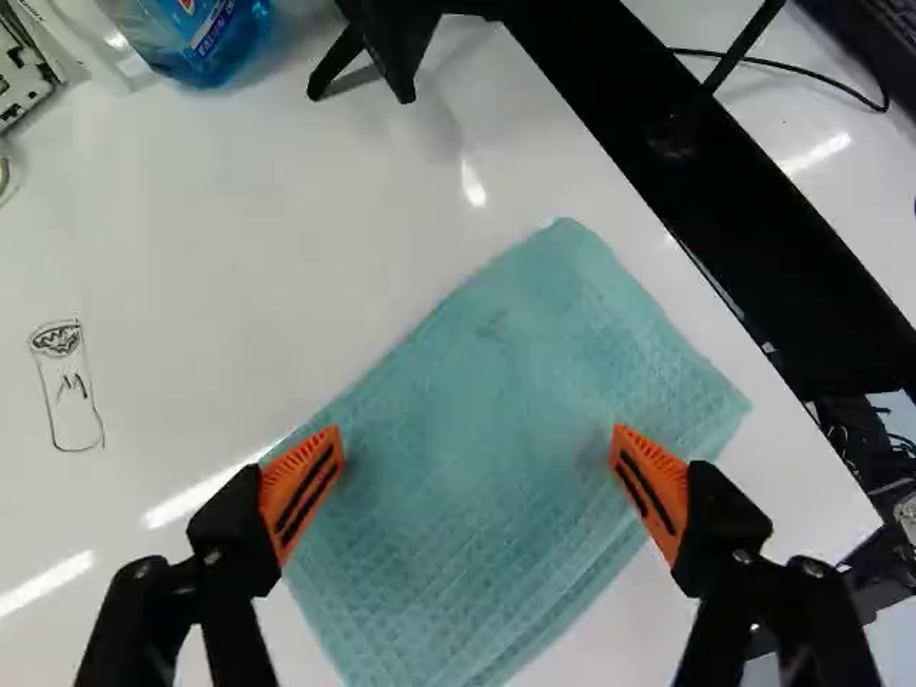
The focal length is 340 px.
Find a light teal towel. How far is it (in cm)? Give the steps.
Pixel: (475, 521)
Endpoints: (315, 630), (667, 322)
Apparent size = √((667 - 315)² + (630 - 322)²) = 468 px
Actual size ≈ 25.1 cm
Distance from the camera = focal length · actual size / apparent size = 340 · 25.1 / 468 = 18.2 cm
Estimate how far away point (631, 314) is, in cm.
19.7
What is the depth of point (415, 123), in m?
0.239
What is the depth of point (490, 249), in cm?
22.0
